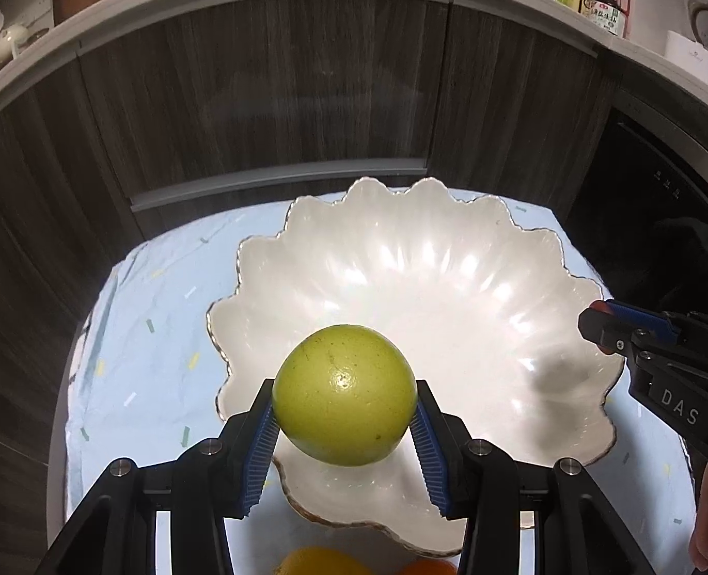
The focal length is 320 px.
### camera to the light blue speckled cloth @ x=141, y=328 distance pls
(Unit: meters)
0.238

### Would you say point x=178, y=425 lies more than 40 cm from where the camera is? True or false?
False.

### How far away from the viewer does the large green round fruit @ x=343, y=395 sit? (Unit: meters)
0.082

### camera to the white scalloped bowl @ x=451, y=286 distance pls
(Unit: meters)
0.279

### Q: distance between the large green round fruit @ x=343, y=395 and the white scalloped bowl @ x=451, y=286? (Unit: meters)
0.220

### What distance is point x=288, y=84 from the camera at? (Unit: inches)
16.2

